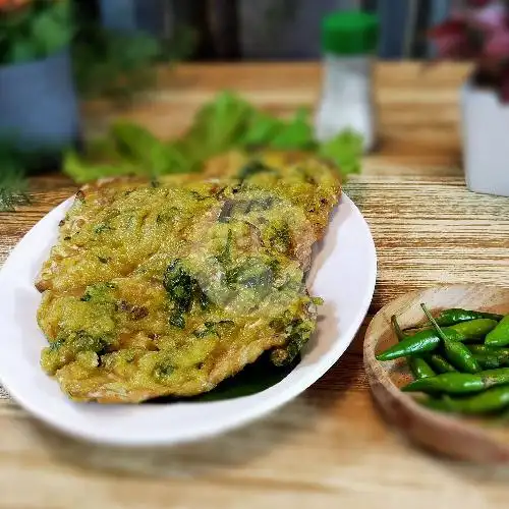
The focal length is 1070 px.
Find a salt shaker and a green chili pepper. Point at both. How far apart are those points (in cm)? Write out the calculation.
Salt shaker: at (348, 76), depth ≈ 70.6 cm
Green chili pepper: at (435, 340), depth ≈ 50.1 cm
Gap across the image ≈ 15.9 cm
Depth gap = 70.6 - 50.1 = 20.5 cm
Distance = √(gap across the image² + depth gap²) = √(15.9² + 20.5²) = 25.9 cm
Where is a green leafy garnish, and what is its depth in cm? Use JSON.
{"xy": [209, 144], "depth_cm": 64.5}
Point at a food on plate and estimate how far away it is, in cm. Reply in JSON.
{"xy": [184, 277], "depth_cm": 50.4}
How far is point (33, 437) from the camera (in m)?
0.476
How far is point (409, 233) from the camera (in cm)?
59.7
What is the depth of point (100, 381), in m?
0.464
